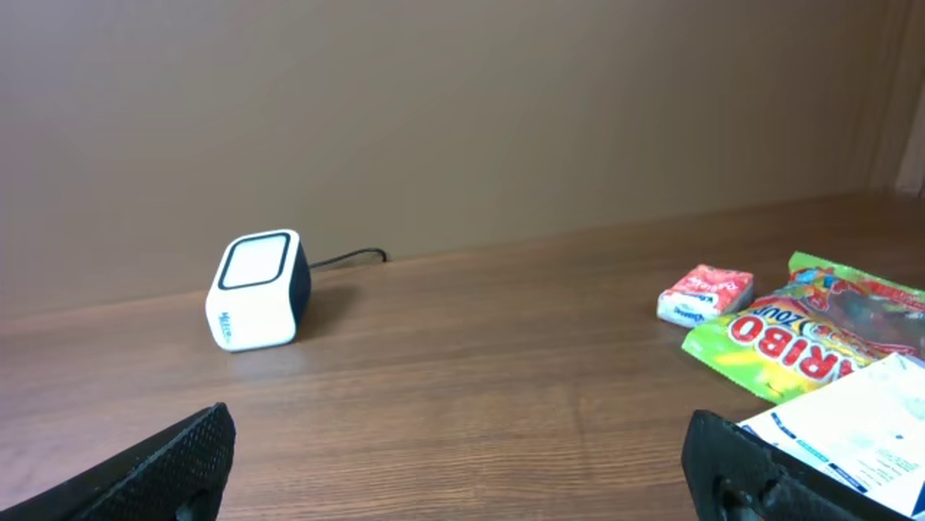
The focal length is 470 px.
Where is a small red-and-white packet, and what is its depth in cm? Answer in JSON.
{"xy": [714, 291], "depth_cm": 41.0}
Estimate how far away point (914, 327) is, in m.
0.341
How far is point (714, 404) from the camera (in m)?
0.332
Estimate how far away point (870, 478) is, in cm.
23.8
